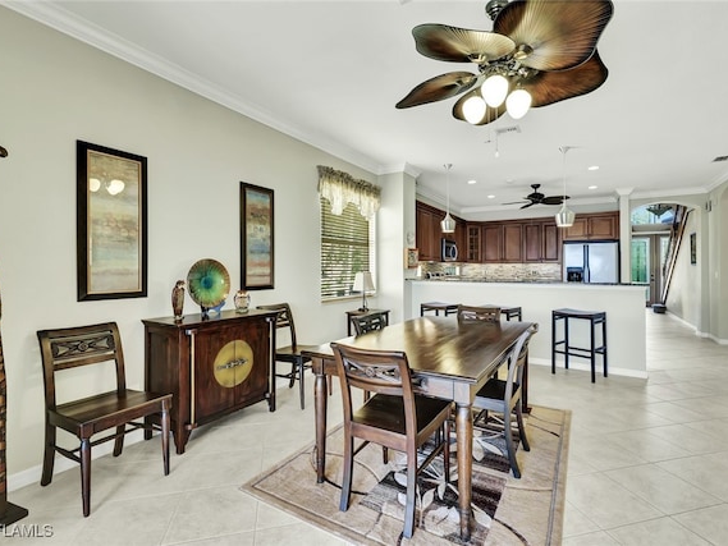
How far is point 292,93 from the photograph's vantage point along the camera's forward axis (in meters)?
3.26

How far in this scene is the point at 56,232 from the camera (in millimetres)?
2321

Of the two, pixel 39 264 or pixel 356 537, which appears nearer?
pixel 356 537

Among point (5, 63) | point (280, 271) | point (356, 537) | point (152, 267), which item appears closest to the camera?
point (356, 537)

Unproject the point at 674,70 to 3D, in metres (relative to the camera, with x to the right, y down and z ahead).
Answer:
(2.24, -1.45, 2.75)

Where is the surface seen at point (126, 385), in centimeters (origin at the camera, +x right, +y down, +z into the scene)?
(-157, 74, 261)

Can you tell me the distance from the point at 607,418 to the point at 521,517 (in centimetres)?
171

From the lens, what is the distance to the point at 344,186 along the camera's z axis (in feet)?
15.5

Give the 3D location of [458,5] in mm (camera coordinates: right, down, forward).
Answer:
(522, -1470, 2132)

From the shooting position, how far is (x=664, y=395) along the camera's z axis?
3655 mm

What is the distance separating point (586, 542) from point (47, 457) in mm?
2800

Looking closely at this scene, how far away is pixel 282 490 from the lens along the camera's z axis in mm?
2155

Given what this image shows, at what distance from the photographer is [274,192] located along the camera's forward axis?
12.7ft

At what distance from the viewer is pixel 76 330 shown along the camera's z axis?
2.33 meters

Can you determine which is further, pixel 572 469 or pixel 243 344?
pixel 243 344

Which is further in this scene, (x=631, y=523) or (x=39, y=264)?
(x=39, y=264)

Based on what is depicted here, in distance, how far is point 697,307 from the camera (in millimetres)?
7095

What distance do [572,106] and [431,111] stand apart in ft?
4.07

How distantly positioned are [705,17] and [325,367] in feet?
9.60

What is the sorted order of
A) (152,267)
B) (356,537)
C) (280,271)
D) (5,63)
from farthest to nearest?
(280,271) > (152,267) > (5,63) > (356,537)

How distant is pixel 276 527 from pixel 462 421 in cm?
101

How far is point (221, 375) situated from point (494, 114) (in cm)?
263

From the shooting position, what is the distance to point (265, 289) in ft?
12.4
